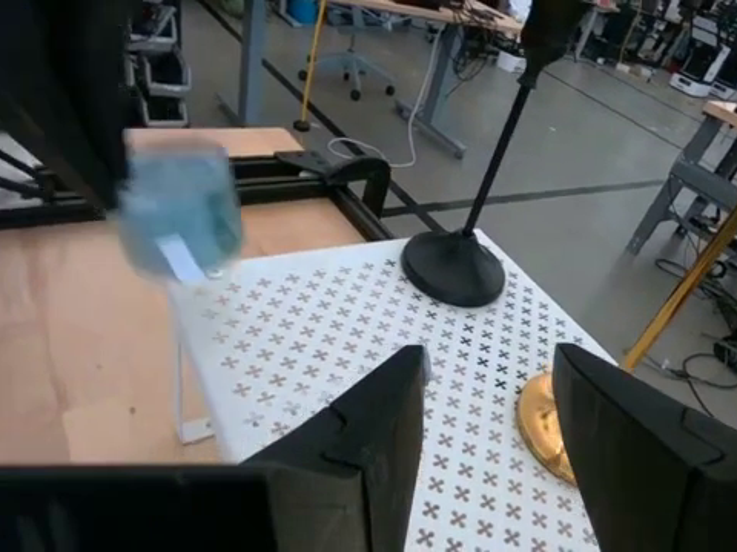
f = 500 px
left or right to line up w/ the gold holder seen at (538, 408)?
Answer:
Right
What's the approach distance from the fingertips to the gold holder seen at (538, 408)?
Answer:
10.8 cm
